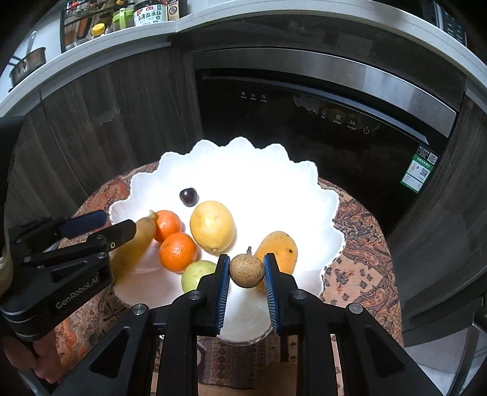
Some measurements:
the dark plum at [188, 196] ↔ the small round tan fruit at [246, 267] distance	19.4 cm.
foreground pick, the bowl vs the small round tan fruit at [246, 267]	The small round tan fruit.
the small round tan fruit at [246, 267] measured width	2.1 cm.
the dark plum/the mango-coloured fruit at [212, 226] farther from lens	The dark plum.
